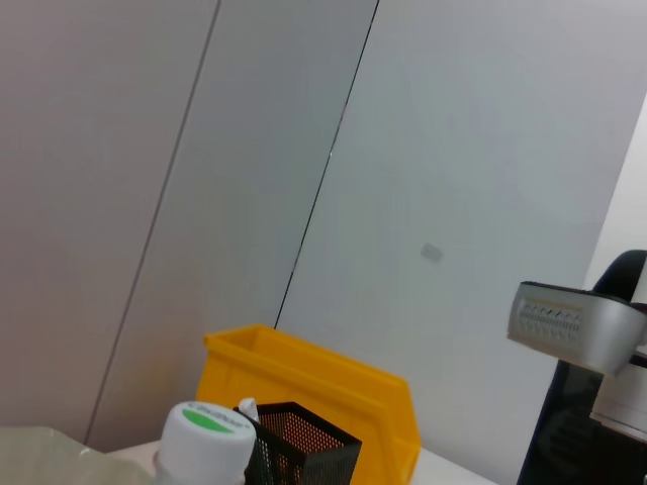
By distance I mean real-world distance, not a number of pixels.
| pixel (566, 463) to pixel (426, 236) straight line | 144.1 cm. |
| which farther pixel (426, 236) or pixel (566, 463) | Pixel (566, 463). |
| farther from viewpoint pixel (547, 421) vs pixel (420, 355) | Pixel (547, 421). |
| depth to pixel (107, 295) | 54.8 cm. |
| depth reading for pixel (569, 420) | 200.8 cm. |
